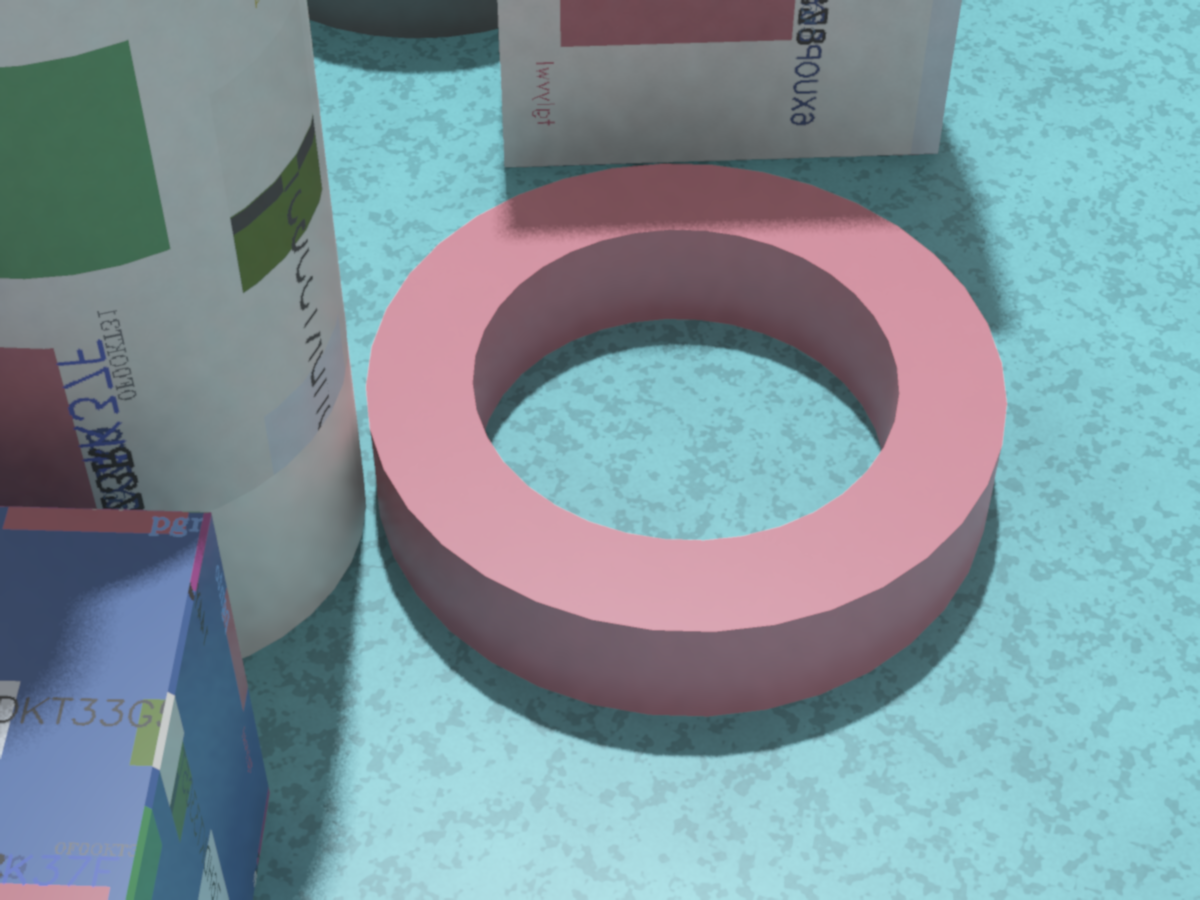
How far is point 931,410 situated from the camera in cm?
37.6

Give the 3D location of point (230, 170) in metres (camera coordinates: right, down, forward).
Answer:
(-0.051, -0.039, 0.297)

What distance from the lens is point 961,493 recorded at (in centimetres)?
36.3

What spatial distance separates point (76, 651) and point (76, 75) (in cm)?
7.4

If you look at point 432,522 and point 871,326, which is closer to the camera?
point 432,522

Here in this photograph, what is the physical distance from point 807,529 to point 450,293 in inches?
3.30

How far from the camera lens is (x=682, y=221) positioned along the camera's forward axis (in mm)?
408

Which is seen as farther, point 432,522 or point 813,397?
point 813,397

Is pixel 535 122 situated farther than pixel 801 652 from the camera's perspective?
Yes

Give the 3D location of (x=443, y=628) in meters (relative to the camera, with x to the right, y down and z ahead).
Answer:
(-0.027, 0.031, 0.374)

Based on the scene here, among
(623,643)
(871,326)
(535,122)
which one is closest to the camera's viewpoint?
(623,643)

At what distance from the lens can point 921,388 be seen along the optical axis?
37.9 centimetres

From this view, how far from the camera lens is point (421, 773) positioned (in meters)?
0.35

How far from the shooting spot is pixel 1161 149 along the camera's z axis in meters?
0.46

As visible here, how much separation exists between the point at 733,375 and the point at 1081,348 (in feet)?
0.23

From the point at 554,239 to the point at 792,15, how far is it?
0.231ft

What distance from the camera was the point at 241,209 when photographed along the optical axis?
0.30 m

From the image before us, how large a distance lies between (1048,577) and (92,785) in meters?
0.18

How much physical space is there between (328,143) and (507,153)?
0.04 meters

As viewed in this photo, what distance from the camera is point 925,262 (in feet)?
1.31

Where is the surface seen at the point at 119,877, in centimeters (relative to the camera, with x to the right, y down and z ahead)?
(-5.8, 5.2, 25.8)

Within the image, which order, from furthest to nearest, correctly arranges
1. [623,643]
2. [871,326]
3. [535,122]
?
[535,122] > [871,326] > [623,643]

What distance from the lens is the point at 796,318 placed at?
16.29 inches
